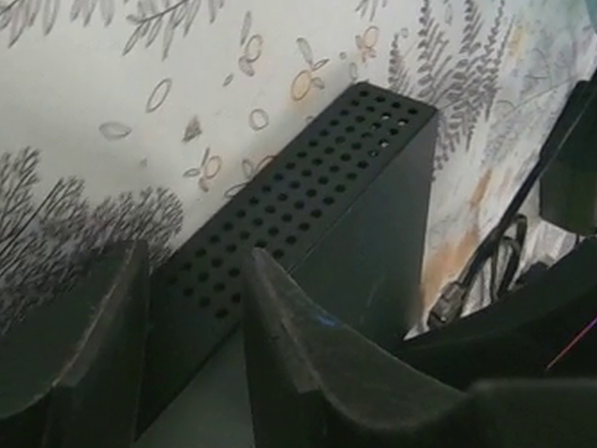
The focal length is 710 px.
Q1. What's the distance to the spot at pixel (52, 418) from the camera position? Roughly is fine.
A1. 6 cm

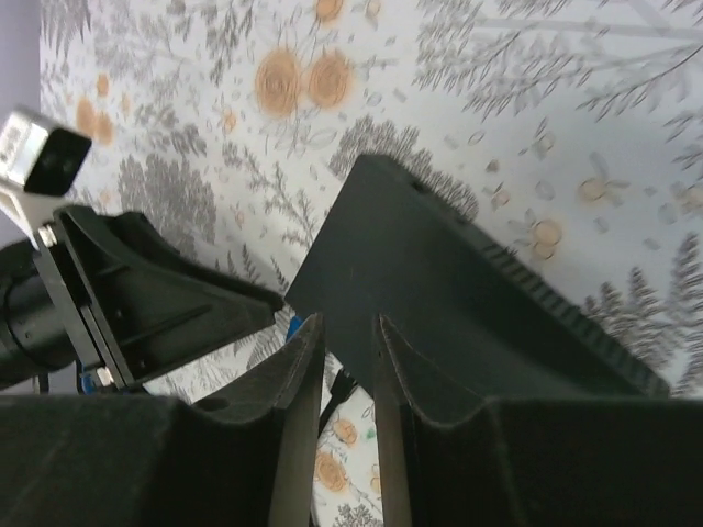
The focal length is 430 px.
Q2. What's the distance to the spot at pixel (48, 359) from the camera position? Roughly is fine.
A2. 24 cm

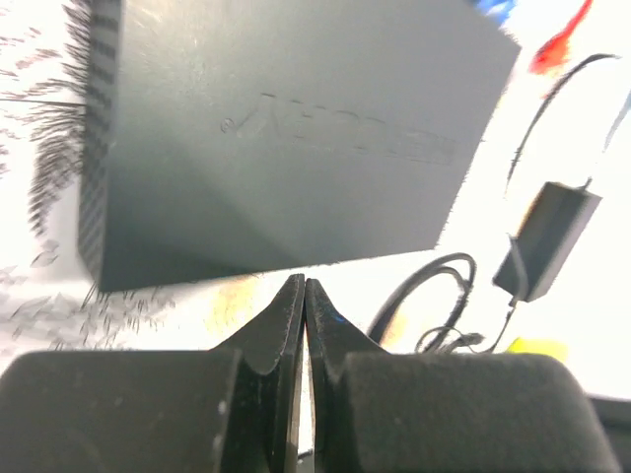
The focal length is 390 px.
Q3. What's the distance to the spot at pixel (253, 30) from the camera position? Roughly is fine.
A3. 9 cm

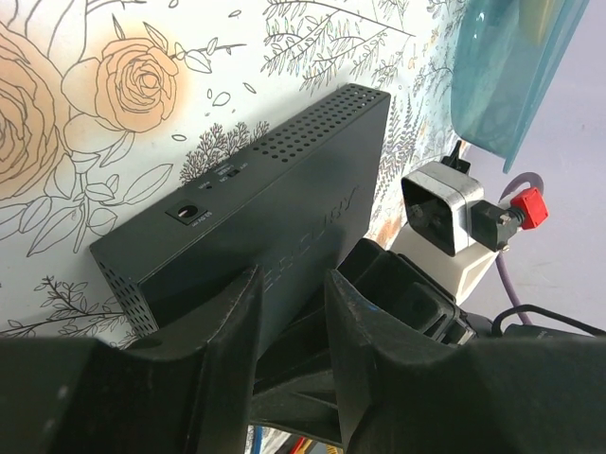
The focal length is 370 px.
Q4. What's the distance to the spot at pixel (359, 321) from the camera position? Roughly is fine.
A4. 9 cm

